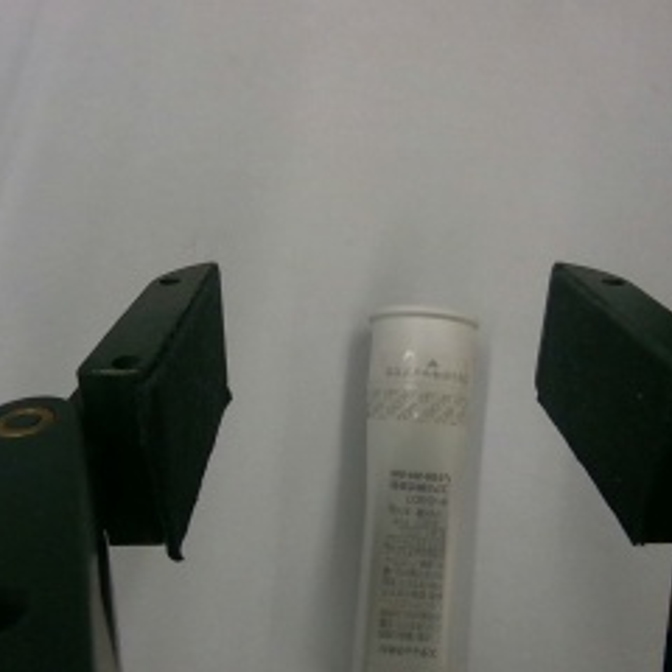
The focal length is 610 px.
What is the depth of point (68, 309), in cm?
16.1
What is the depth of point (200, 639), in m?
0.145
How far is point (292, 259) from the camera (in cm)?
16.6
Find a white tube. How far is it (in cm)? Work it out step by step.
Pixel: (421, 491)
Endpoints: (367, 488), (459, 494)
Apparent size = sqrt((459 - 367)^2 + (494 - 488)^2) = 92 px
Real size ≈ 2.1 cm
Depth = focal length * real size / apparent size = 610 * 2.1 / 92 = 13.9 cm
